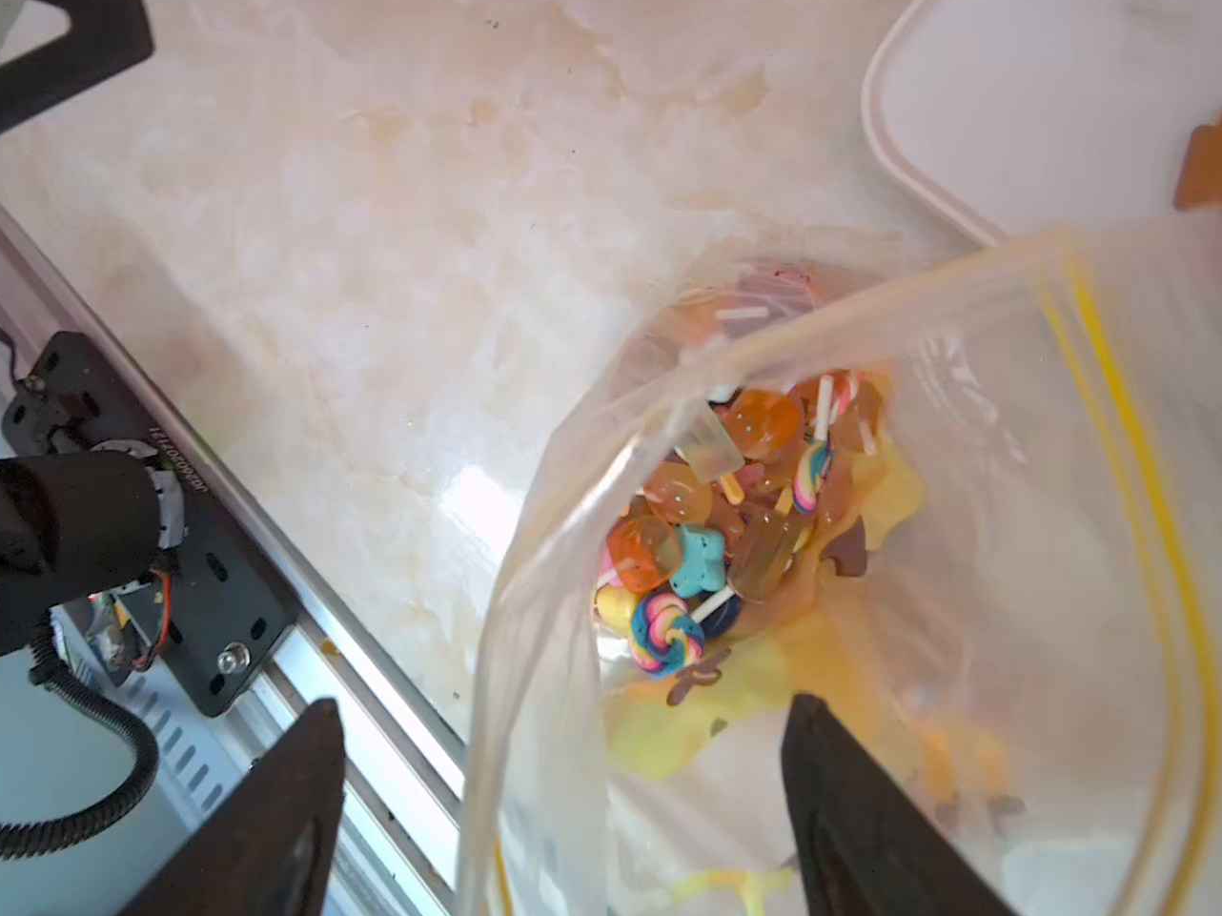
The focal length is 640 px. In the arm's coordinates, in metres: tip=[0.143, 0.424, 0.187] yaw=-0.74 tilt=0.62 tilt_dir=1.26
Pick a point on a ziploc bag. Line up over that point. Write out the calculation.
Ziploc bag: pixel (1069, 660)
Spot straight below the gripper: (661, 577)
Gap right in the image ≈ 0.131 m
Gap up in the image ≈ -0.029 m
Image right, in the arm's axes = (cos(yaw), sin(yaw)) = (cos(-0.74), sin(-0.74)) = (0.738, -0.674)
Image up, in the arm's axes = (-sin(yaw), cos(yaw)) = (0.674, 0.738)
Move = gap right × image right + gap up × image up = 0.131 × (0.738, -0.674) + (-0.029) × (0.674, 0.738) = (0.077, -0.110) m
Goal = tip + move = (0.143, 0.424) + (0.077, -0.110) = (0.220, 0.314) m
Length of the move = √(0.077² + (-0.110)²) = 0.134 m
Lined up before the move (within 0.02 m)? 0.134 ≥ 0.02, so no
